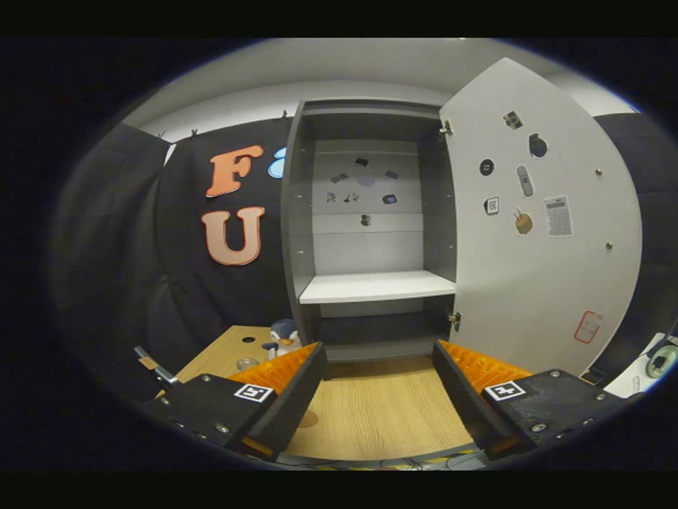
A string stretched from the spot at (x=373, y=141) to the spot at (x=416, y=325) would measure eight hundred seven millimetres.
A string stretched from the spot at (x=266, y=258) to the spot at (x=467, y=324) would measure eight hundred sixty millimetres.
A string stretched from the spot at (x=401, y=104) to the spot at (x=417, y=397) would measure eight hundred eighty-one millimetres.
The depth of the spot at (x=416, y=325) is seven hundred nineteen millimetres.
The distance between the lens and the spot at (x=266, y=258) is nine hundred ninety-six millimetres.
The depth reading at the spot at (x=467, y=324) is four hundred twenty-four millimetres.
